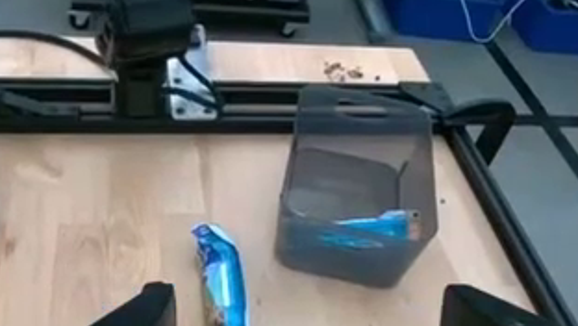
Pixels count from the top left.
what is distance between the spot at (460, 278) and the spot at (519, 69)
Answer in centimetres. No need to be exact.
about 218 cm
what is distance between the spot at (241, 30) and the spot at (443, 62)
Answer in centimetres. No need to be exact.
about 83 cm
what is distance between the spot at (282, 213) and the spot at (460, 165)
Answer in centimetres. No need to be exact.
about 28 cm
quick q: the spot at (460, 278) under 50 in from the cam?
yes
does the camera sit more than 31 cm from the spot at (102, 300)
yes
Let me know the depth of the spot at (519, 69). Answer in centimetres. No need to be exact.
about 256 cm
